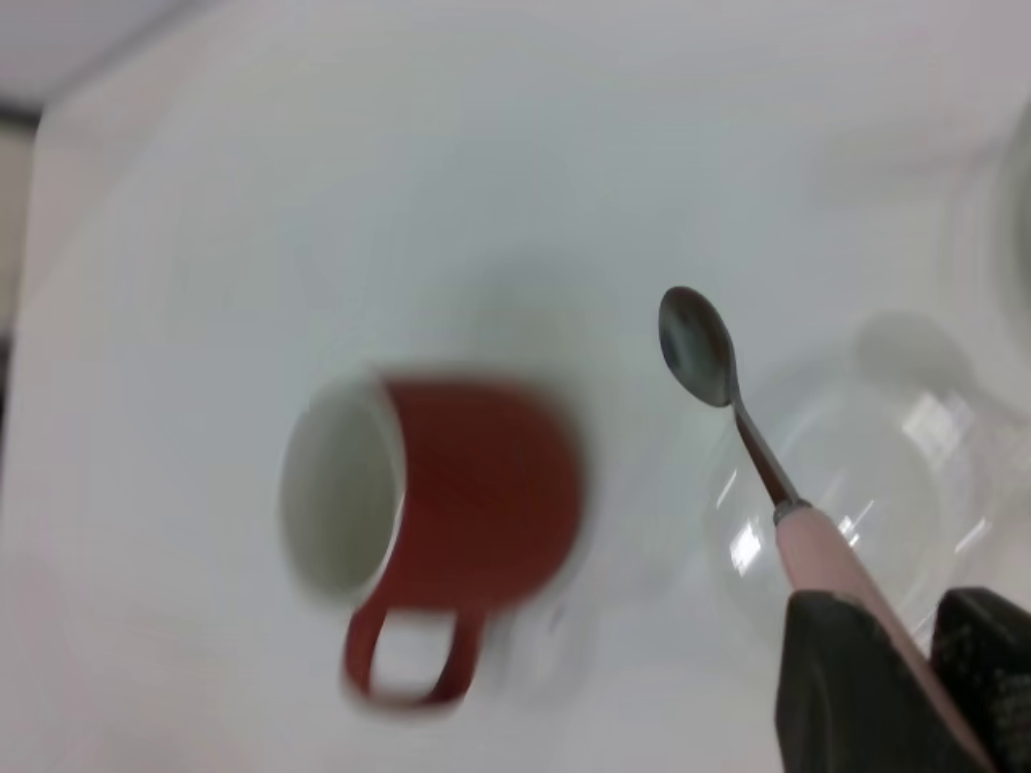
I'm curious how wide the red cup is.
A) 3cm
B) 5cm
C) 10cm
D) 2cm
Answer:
C) 10cm
